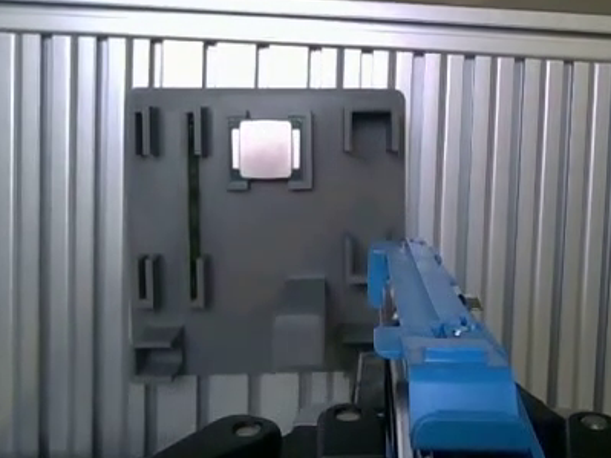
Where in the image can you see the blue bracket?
(431, 337)

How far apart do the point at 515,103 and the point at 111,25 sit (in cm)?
31.8

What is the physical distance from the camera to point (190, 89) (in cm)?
45.6

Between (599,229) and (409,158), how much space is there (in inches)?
6.56

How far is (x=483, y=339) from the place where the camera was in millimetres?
131

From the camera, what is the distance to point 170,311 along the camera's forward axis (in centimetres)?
46.4

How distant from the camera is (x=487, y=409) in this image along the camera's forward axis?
0.113 meters

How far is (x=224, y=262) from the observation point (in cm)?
46.3

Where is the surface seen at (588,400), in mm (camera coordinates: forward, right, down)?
(480, 230, 140)

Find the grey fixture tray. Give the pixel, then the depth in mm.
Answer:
(268,239), 462 mm

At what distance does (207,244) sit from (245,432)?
0.355 m

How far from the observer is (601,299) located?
1.566ft

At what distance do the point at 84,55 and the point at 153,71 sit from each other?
50mm

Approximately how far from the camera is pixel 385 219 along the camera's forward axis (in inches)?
17.89

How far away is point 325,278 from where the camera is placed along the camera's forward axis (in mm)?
460

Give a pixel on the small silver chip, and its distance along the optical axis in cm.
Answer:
(265, 150), 44.6 cm

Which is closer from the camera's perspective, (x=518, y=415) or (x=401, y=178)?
(x=518, y=415)

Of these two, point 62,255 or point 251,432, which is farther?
point 62,255

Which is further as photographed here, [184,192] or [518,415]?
[184,192]

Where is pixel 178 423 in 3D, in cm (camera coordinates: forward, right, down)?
(47.9, -9.4, 14.5)
